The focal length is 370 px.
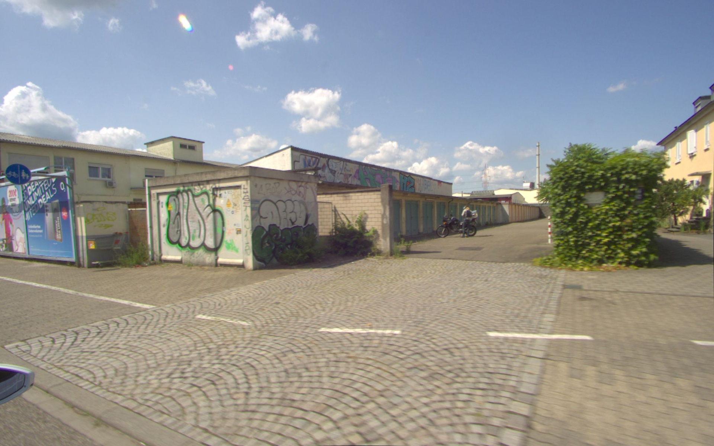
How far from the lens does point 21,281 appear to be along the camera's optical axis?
9368mm

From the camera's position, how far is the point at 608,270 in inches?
331

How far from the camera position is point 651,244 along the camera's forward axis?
8.49m

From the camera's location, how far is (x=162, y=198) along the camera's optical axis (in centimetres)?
1182

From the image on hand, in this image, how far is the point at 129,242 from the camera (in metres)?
12.8

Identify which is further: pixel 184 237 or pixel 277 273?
pixel 184 237

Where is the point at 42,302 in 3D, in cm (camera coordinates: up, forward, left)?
(-133, 695, 599)

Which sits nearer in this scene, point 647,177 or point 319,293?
point 319,293

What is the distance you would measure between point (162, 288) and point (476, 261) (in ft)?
26.5

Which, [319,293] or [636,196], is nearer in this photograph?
[319,293]

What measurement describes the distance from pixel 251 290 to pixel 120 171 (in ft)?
110

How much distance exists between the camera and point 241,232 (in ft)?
33.0

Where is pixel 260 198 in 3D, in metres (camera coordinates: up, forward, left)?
(0.84, 10.04, 2.67)

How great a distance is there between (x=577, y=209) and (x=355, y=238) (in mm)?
6413

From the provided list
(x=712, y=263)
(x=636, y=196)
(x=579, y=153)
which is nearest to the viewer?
(x=636, y=196)

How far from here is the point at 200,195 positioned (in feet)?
35.3

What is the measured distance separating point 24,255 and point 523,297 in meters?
17.9

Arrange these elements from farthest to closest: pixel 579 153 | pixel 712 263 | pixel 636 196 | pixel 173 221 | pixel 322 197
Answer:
pixel 579 153 → pixel 322 197 → pixel 173 221 → pixel 712 263 → pixel 636 196

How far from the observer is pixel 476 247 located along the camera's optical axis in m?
13.5

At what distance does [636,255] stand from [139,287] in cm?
1137

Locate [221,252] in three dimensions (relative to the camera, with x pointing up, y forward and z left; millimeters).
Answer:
(-633, 10510, 3922)

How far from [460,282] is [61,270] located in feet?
37.6

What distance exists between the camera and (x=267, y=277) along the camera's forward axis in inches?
345
